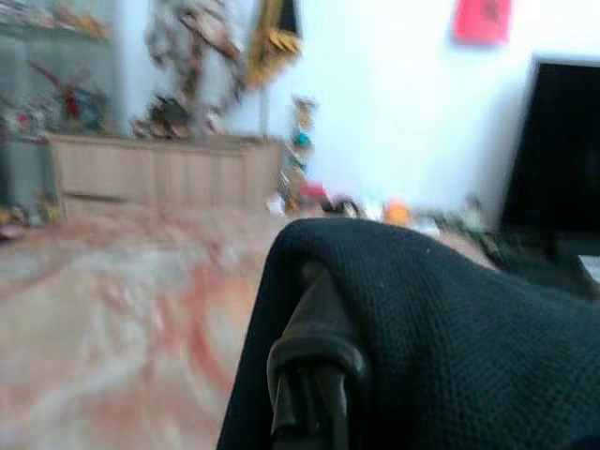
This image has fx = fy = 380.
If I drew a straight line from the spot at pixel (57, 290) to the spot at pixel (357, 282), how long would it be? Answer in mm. roughly 532 mm
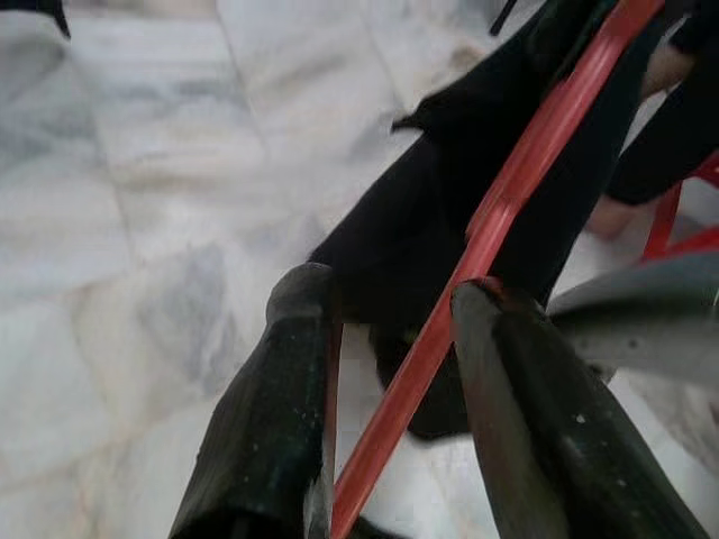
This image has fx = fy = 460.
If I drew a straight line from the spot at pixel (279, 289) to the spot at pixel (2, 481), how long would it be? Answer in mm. roughly 770 mm
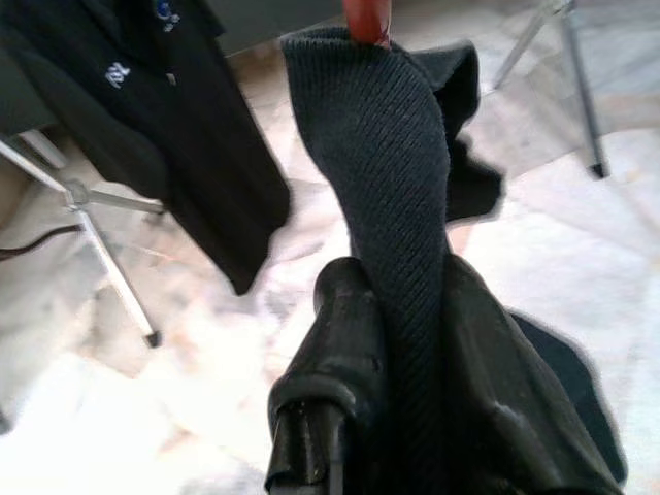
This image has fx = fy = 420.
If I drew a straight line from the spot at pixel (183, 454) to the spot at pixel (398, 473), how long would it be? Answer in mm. roughly 881 mm
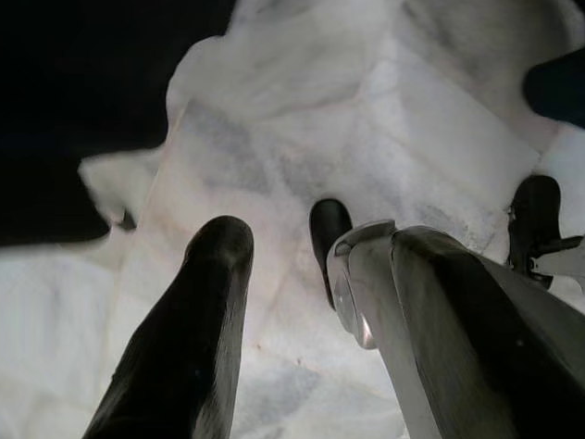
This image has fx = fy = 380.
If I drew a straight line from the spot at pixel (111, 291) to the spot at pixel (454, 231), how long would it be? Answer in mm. roughly 609 mm
